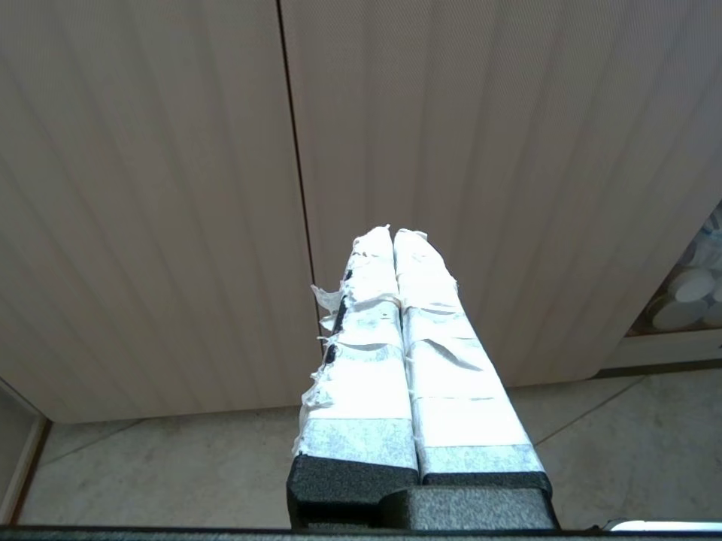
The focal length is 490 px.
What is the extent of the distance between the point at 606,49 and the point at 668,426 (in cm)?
66.7

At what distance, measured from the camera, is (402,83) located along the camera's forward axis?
373mm

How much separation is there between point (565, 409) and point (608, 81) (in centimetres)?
58.4

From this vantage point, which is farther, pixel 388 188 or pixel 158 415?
pixel 158 415

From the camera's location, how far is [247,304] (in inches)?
21.98

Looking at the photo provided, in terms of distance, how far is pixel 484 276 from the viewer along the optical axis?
562mm

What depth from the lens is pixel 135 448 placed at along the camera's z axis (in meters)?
0.78

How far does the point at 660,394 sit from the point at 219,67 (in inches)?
33.29

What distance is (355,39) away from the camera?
0.34 meters

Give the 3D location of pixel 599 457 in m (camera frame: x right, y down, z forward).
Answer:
(0.365, 0.289, 0.757)

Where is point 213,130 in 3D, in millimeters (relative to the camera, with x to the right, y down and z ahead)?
(-116, -110, 386)

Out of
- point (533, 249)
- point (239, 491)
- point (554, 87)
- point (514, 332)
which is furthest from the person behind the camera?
point (239, 491)

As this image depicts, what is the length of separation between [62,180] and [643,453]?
850 mm

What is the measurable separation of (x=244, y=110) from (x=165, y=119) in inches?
2.42

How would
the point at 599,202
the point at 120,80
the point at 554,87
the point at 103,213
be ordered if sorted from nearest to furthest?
the point at 120,80, the point at 554,87, the point at 103,213, the point at 599,202

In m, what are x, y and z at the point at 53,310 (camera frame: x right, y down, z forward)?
(-0.343, 0.045, 0.538)

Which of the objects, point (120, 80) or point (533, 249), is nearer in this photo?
point (120, 80)

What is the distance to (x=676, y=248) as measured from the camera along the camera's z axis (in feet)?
1.81

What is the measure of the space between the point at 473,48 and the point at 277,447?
643 millimetres

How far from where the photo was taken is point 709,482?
28.79 inches

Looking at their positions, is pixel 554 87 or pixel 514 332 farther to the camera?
pixel 514 332

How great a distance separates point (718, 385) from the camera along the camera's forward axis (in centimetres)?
83.4

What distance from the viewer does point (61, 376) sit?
2.115 feet
